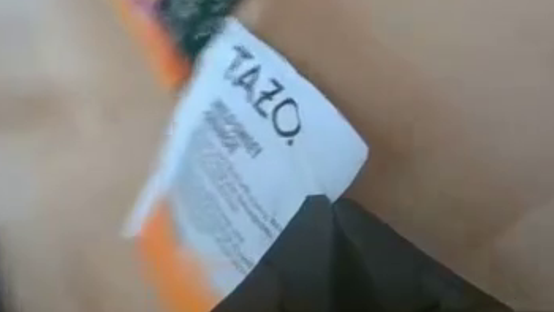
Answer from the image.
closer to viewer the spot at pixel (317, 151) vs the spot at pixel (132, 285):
spot at pixel (317, 151)
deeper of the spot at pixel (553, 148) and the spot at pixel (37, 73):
spot at pixel (37, 73)
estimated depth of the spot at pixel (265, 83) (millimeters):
124
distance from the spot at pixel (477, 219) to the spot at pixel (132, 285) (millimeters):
116
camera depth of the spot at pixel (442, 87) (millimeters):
98
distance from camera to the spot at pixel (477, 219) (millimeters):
95
